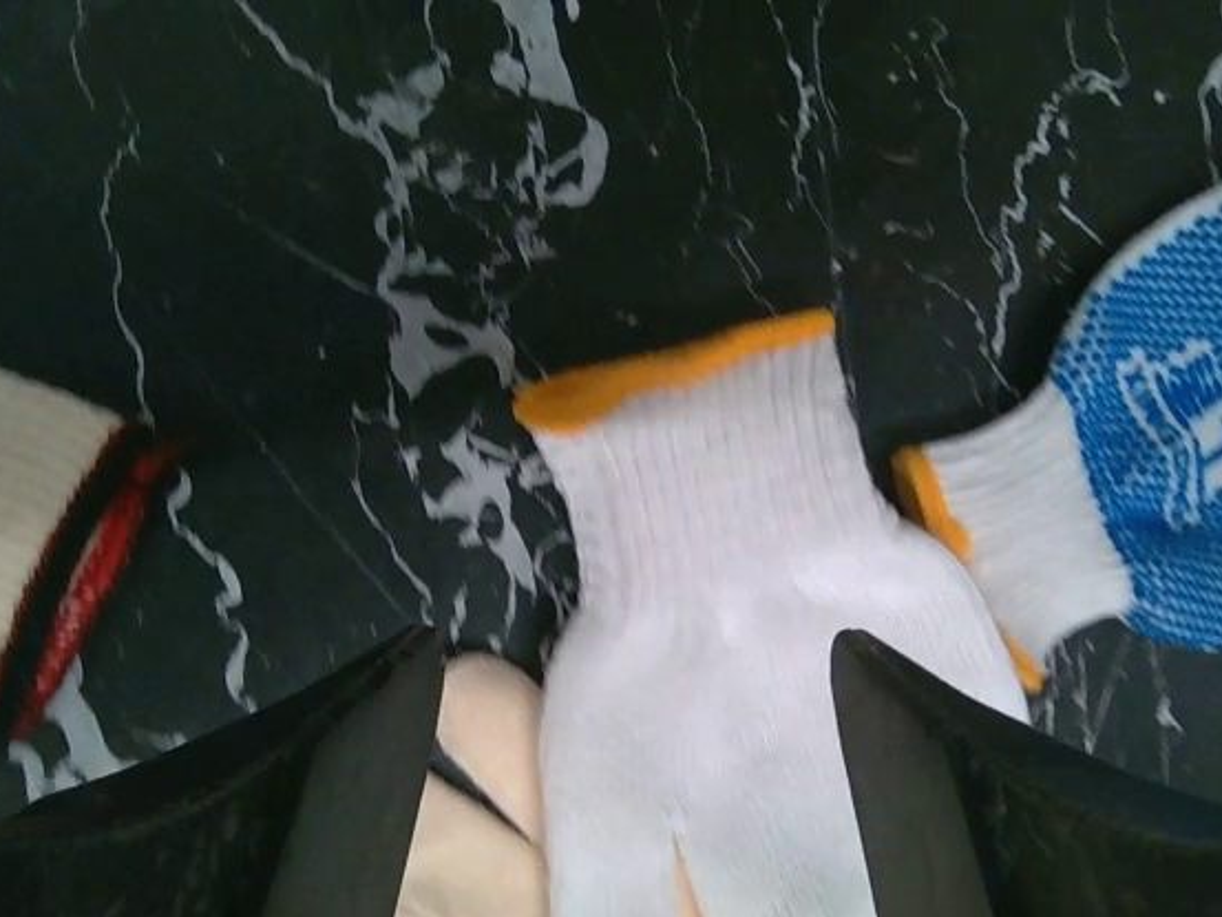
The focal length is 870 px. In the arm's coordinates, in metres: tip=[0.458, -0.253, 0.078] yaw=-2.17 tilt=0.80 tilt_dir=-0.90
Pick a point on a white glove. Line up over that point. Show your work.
White glove: pixel (736, 535)
Spot straight below the gripper: (561, 587)
Error right in the image ≈ 0.041 m
Error up in the image ≈ 0.012 m
Image right, in the arm's axes = (cos(yaw), sin(yaw)) = (cos(-2.17), sin(-2.17)) = (-0.564, -0.826)
Image up, in the arm's axes = (-sin(yaw), cos(yaw)) = (0.826, -0.564)
Move = error right · image right + error up · image up = 0.041 · (-0.564, -0.826) + 0.012 · (0.826, -0.564) = (-0.013, -0.041) m
New position = tip + move = (0.458, -0.253) + (-0.013, -0.041) = (0.445, -0.294) m
Length of the move = √((-0.013)² + (-0.041)²) = 0.043 m
Lined up before the move (within 0.02 m)? 0.043 ≥ 0.02, so no
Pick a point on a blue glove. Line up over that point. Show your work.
Blue glove: pixel (1145, 496)
Spot straight below the gripper: (561, 587)
Error right in the image ≈ 0.161 m
Error up in the image ≈ 0.021 m
Image right, in the arm's axes = (cos(yaw), sin(yaw)) = (cos(-2.17), sin(-2.17)) = (-0.564, -0.826)
Image up, in the arm's axes = (-sin(yaw), cos(yaw)) = (0.826, -0.564)
Move = error right · image right + error up · image up = 0.161 · (-0.564, -0.826) + 0.021 · (0.826, -0.564) = (-0.073, -0.145) m
New position = tip + move = (0.458, -0.253) + (-0.073, -0.145) = (0.385, -0.398) m
Length of the move = √((-0.073)² + (-0.145)²) = 0.162 m
Lined up before the move (within 0.02 m)? 0.162 ≥ 0.02, so no
